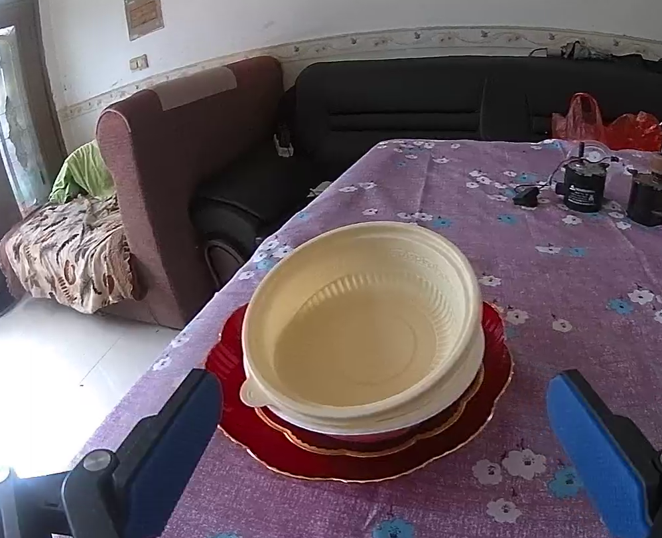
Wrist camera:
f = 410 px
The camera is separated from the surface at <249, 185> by 1.43 metres.
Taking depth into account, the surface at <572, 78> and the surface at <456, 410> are 1.52 metres apart.
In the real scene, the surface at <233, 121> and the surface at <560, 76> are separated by 1.31 metres, point to point.
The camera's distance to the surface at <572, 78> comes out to 1.22 metres.
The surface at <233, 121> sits 1.55 metres from the camera.
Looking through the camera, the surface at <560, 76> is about 1.24 metres away.
